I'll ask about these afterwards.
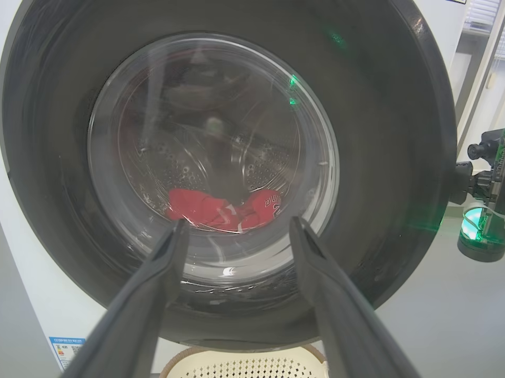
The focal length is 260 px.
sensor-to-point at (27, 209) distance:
30.6 centimeters
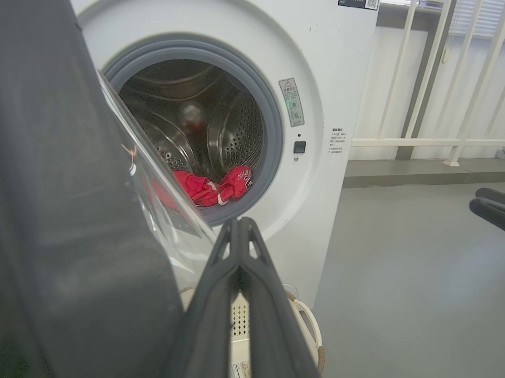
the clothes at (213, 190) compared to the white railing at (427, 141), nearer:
the clothes
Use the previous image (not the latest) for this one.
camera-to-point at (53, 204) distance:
30.9 centimeters
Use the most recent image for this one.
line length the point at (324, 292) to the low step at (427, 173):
123.8 centimeters
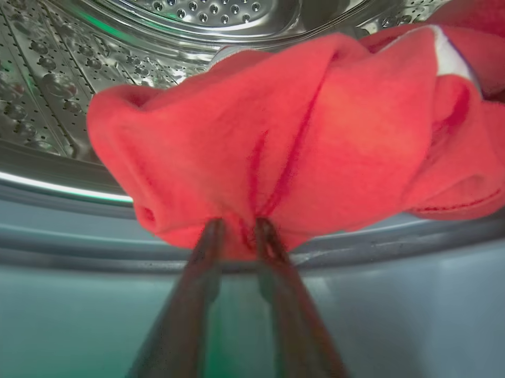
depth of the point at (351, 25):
30.7 centimeters
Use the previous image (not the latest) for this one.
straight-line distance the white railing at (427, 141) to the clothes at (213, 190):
162.6 centimeters
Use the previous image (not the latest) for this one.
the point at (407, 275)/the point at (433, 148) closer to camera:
the point at (407, 275)
